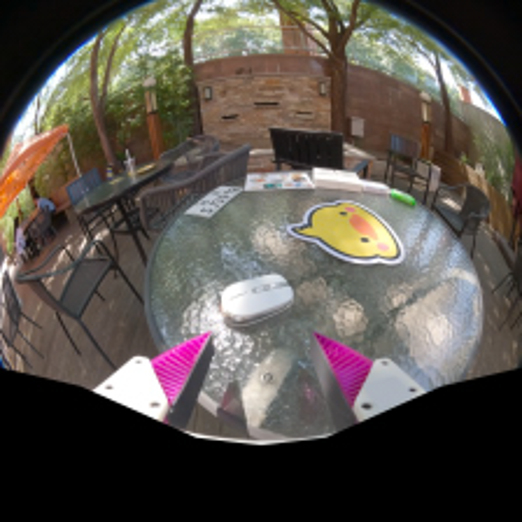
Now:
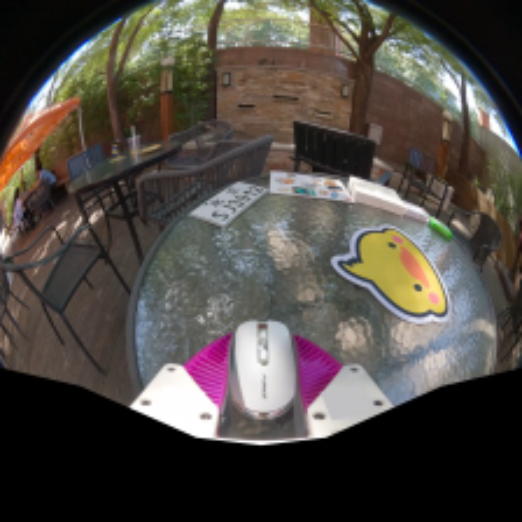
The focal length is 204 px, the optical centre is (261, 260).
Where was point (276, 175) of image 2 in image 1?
[251, 177]
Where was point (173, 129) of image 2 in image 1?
[163, 147]
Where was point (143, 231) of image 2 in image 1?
[147, 245]
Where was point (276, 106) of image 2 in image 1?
[258, 112]
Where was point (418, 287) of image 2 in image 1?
[365, 240]
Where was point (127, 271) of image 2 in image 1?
[135, 282]
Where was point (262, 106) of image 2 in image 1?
[245, 114]
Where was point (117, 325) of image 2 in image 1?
[131, 330]
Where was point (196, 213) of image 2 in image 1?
[188, 212]
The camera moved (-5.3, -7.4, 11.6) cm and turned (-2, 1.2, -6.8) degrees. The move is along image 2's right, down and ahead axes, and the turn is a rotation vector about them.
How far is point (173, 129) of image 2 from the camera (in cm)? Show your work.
Match in image 1: (163, 147)
Lens distortion: too large to triangulate
Estimated depth ≈ 269.6 cm
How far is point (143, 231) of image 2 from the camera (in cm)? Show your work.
Match in image 1: (147, 245)
Lens distortion: too large to triangulate
Estimated depth ≈ 153.5 cm
